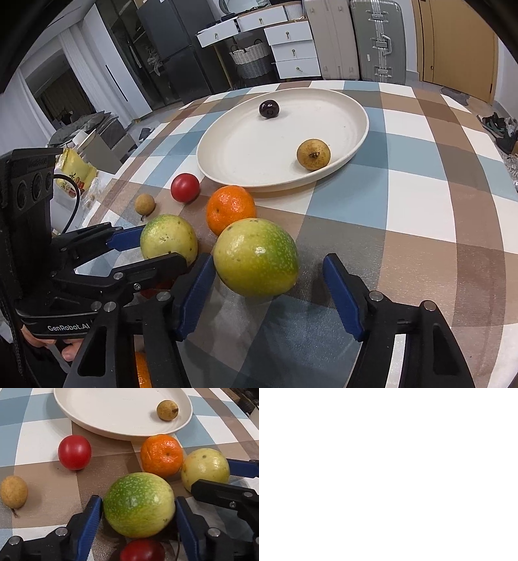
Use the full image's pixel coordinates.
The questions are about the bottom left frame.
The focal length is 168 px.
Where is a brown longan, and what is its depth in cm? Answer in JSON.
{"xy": [167, 410], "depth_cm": 20.9}
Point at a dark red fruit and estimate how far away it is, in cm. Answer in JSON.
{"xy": [142, 557], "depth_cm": 9.2}
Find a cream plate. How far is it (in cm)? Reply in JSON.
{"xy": [77, 407], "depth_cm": 20.1}
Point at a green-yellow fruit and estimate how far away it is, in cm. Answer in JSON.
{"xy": [139, 504], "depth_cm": 9.7}
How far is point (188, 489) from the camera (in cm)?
15.2
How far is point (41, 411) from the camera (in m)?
0.188
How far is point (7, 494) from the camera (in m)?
0.097
